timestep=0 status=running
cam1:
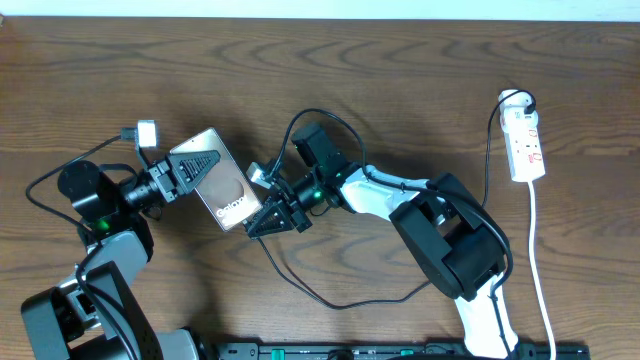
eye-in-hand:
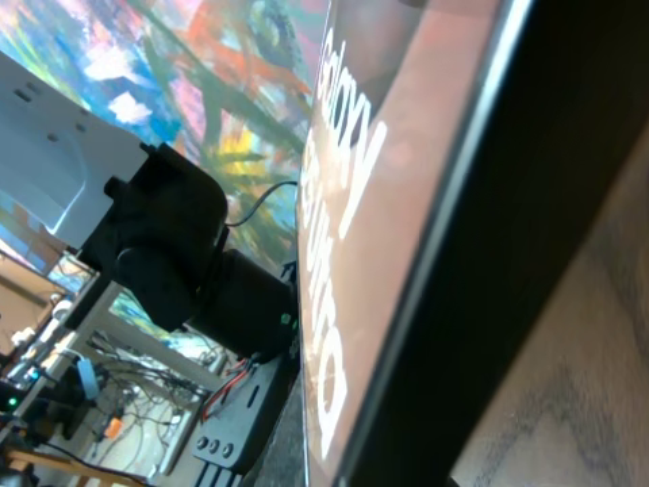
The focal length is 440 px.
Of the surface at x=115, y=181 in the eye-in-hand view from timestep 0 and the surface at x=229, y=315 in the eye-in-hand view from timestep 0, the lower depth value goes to the surface at x=115, y=181 in the eye-in-hand view from timestep 0.
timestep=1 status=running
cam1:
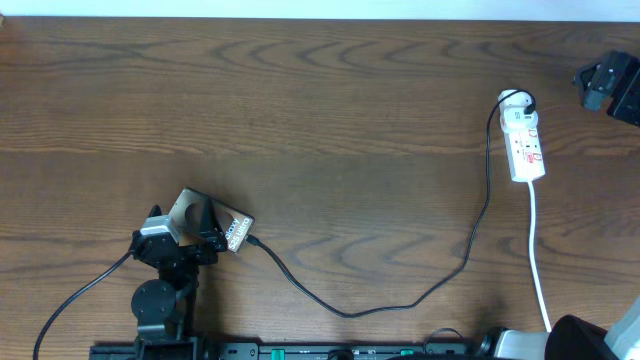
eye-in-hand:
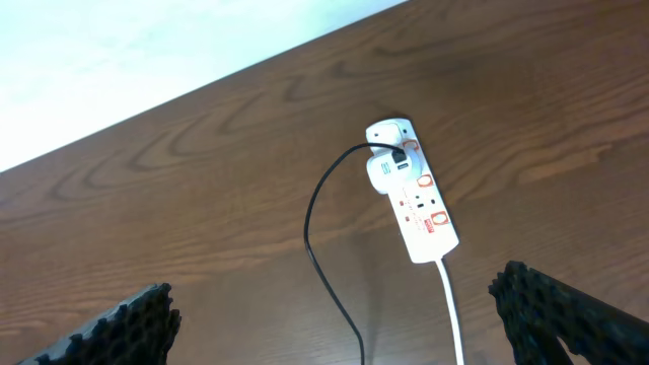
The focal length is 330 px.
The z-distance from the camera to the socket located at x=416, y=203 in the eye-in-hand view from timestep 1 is 448 millimeters.
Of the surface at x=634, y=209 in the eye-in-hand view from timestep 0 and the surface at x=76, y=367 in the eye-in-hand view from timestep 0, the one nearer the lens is the surface at x=634, y=209 in the eye-in-hand view from timestep 0.
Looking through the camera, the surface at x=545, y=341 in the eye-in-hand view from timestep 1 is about 79 millimeters away.
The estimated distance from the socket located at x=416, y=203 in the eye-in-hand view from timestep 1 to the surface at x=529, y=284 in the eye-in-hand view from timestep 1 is 379 millimeters.
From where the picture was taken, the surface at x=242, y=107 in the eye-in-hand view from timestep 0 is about 1020 millimeters away.
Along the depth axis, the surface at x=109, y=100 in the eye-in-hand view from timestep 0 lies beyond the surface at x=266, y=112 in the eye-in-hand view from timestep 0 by 187 millimeters.
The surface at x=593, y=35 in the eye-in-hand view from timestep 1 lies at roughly 474 millimeters from the camera.
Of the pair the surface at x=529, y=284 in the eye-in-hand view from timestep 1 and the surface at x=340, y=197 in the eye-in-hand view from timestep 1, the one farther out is the surface at x=340, y=197 in the eye-in-hand view from timestep 1.
